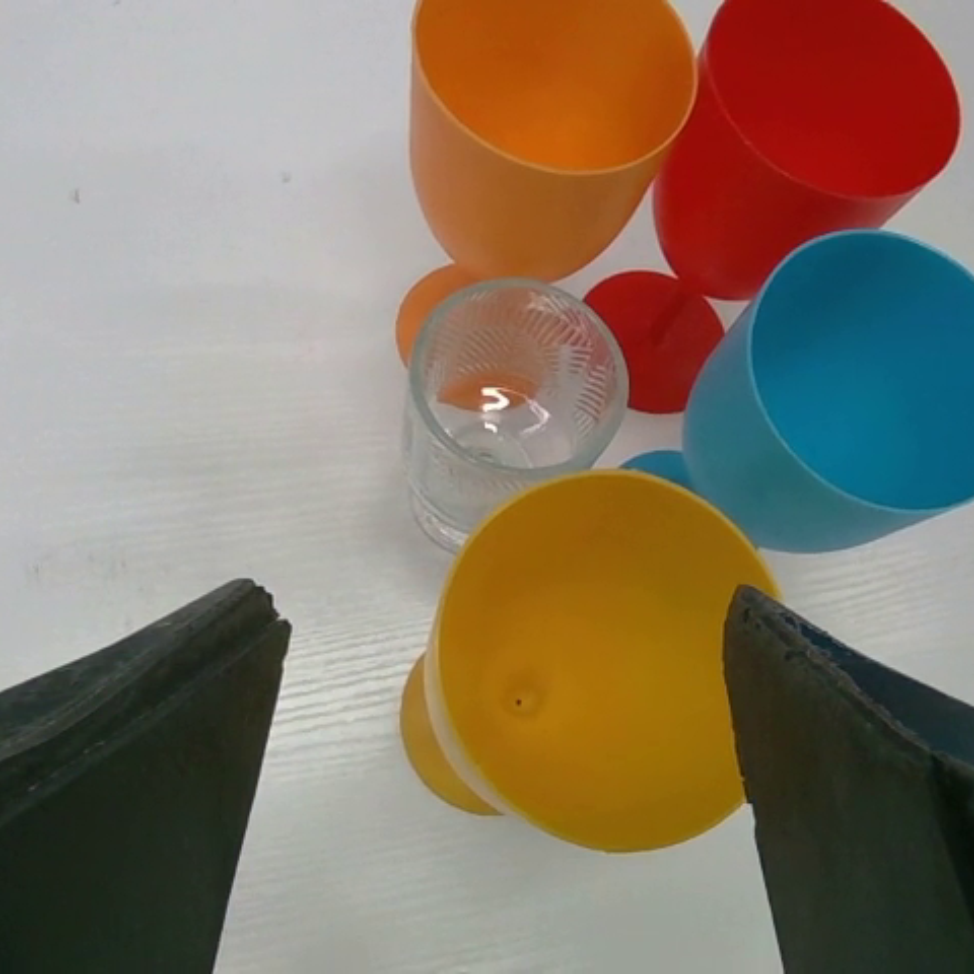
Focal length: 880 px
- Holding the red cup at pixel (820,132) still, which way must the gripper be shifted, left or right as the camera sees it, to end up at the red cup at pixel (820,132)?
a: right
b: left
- a
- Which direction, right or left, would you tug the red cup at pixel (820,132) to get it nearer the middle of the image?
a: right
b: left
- b
